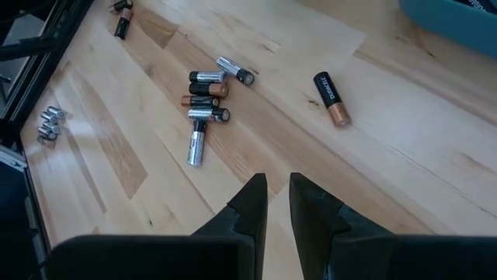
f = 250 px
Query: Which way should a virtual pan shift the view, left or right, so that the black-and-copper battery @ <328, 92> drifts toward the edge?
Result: Left
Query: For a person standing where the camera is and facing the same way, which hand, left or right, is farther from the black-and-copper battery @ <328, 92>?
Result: Left
